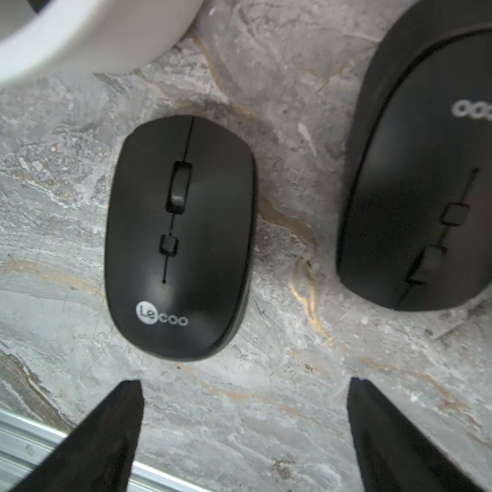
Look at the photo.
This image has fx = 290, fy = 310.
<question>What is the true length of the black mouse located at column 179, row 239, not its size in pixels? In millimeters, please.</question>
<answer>About 88 millimeters, I think.</answer>
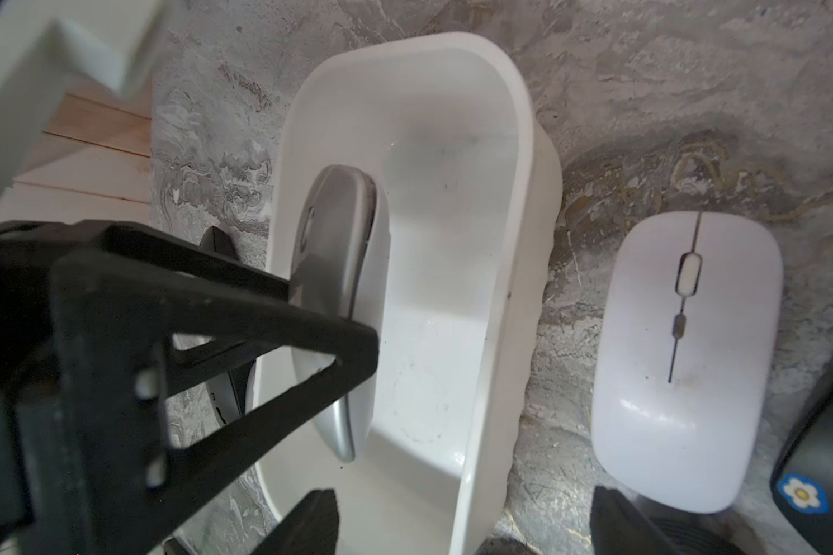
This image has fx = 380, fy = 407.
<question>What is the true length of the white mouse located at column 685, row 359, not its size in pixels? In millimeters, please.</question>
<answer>About 111 millimeters, I think.</answer>
